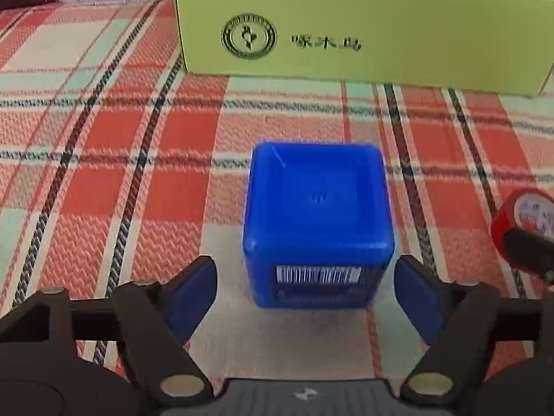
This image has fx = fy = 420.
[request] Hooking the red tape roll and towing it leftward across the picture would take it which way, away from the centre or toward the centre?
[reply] Toward the centre.
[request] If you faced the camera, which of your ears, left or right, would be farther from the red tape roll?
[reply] Right.
